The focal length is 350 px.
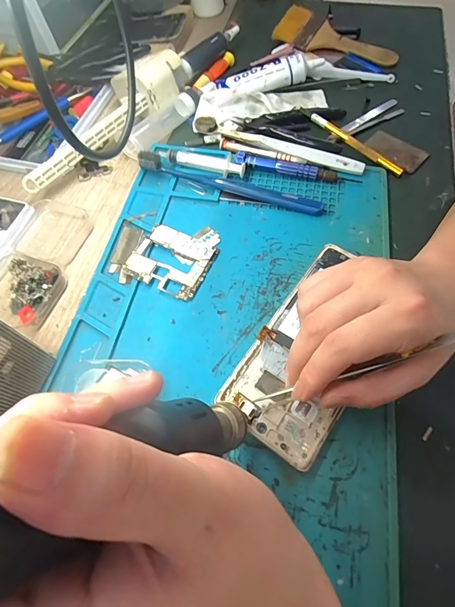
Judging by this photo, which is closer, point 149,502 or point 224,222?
point 149,502

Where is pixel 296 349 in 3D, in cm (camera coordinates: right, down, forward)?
(4.3, 2.7, 21.4)

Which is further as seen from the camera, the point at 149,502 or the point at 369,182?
the point at 369,182

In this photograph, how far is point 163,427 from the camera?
13.0cm

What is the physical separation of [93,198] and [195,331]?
0.19m

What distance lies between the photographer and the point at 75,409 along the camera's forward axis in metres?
0.12

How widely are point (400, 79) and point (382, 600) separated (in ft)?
1.59

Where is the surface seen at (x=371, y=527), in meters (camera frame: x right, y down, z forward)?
(0.086, 0.133, 0.214)

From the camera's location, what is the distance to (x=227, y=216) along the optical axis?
0.33 meters

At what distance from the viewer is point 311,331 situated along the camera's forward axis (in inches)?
8.11

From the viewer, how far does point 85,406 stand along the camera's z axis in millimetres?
116

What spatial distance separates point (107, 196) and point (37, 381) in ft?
0.63

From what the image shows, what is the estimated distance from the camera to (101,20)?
1.645 feet

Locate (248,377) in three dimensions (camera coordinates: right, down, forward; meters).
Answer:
(0.015, 0.053, 0.256)

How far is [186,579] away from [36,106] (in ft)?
1.56

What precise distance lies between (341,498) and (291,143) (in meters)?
0.31

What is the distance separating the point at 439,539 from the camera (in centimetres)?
21.0

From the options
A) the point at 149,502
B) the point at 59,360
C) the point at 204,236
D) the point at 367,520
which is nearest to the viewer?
the point at 149,502

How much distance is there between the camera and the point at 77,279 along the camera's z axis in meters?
0.31

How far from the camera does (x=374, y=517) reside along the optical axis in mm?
216

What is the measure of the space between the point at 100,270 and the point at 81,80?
275 mm

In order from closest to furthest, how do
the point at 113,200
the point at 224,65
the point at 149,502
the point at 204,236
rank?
the point at 149,502
the point at 204,236
the point at 113,200
the point at 224,65

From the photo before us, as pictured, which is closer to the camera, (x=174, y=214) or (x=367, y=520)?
(x=367, y=520)
